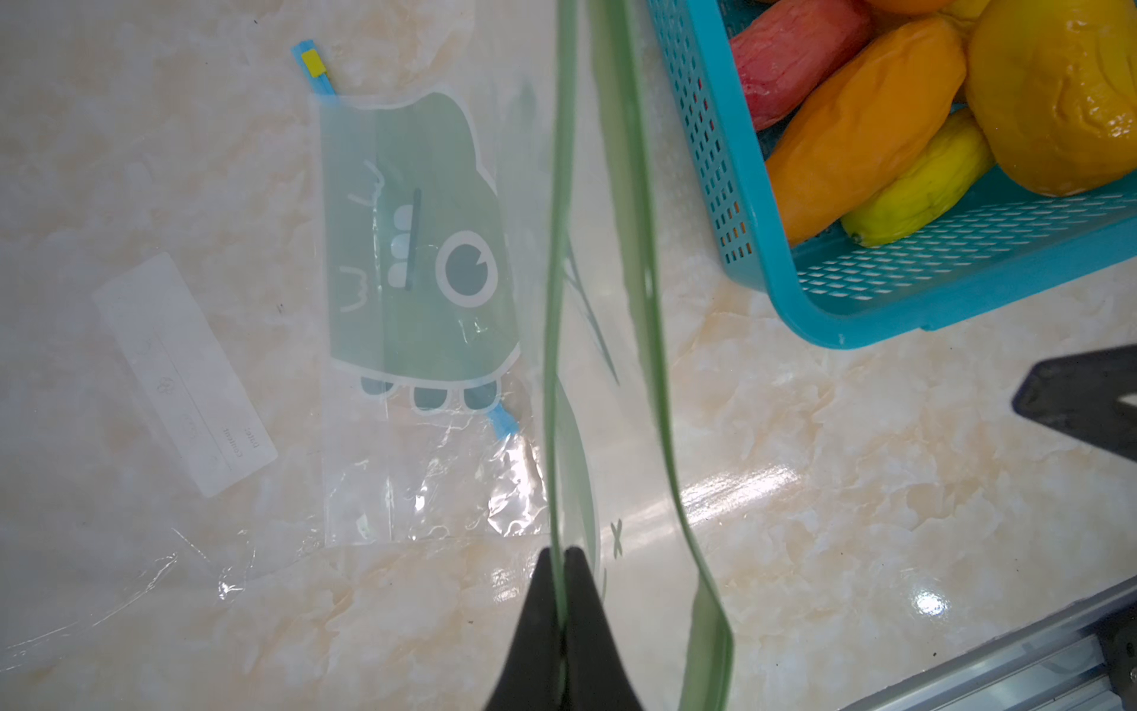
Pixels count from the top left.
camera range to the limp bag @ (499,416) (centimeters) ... 26
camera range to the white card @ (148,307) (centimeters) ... 24
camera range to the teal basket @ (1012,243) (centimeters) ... 19
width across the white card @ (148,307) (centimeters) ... 5
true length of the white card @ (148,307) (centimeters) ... 14
